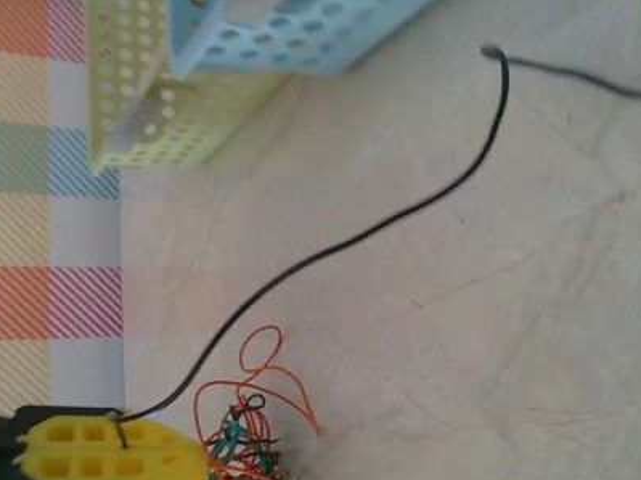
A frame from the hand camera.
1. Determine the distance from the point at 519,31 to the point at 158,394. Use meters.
0.475 m
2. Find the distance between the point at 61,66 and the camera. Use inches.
31.1 in
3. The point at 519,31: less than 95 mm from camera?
no
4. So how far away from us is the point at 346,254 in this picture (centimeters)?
30.9 cm
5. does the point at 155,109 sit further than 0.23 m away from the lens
yes
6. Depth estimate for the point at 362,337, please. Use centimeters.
29.6 cm
